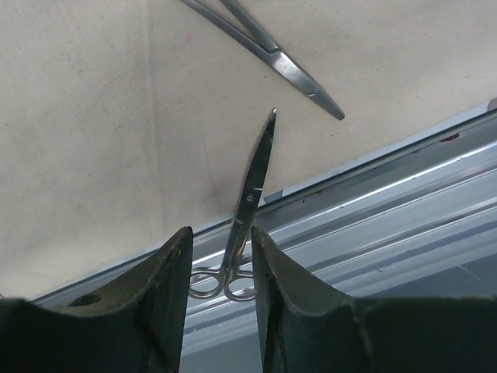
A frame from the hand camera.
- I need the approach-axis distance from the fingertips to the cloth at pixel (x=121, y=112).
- 3.0 centimetres
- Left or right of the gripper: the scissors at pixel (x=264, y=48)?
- right
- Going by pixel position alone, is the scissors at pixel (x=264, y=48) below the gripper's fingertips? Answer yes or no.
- no
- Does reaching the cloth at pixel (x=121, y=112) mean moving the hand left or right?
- left
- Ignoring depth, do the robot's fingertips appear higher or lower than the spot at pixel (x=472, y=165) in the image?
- lower
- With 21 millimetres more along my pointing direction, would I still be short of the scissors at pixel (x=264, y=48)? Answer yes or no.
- yes
